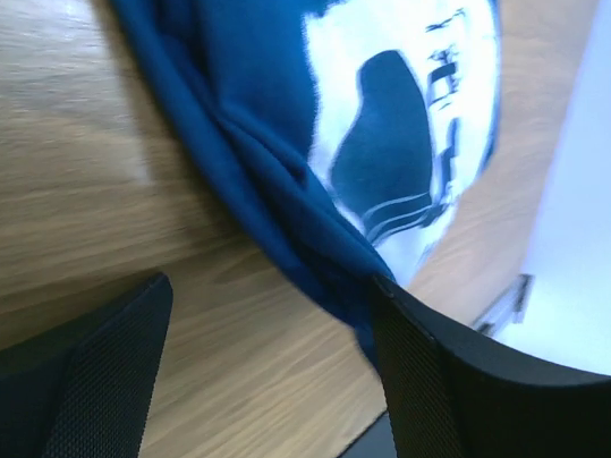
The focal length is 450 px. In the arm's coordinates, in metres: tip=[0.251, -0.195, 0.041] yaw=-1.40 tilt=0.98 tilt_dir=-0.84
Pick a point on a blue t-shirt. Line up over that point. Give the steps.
Blue t-shirt: at (323, 79)
Going straight down, the gripper lands at: (209, 258)
Error right in the picture ~ 0.023 m
Error up in the picture ~ 0.064 m
Picture right, in the arm's axes = (cos(yaw), sin(yaw)) = (cos(-1.40), sin(-1.40)) = (0.170, -0.985)
Picture up, in the arm's axes = (-sin(yaw), cos(yaw)) = (0.985, 0.170)
Move = error right * picture right + error up * picture up = 0.023 * (0.170, -0.985) + 0.064 * (0.985, 0.170) = (0.067, -0.012) m
Target = tip + move = (0.251, -0.195) + (0.067, -0.012) = (0.318, -0.207) m
Length of the move = sqrt(0.067**2 + (-0.012)**2) = 0.068 m
Lined up before the move (within 0.02 m)? 0.068 >= 0.02, so no
